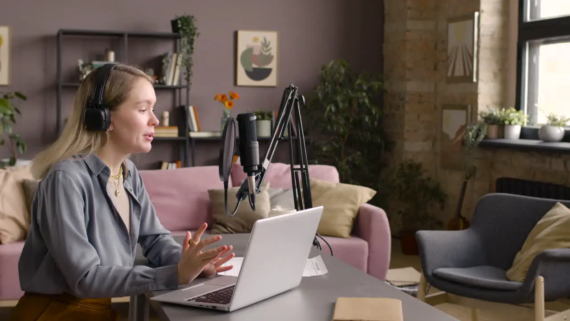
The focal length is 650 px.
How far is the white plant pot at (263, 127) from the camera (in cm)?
566.0
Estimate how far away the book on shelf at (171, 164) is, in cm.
562.9
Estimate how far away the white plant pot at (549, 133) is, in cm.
454.7
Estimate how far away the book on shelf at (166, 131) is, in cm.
549.6
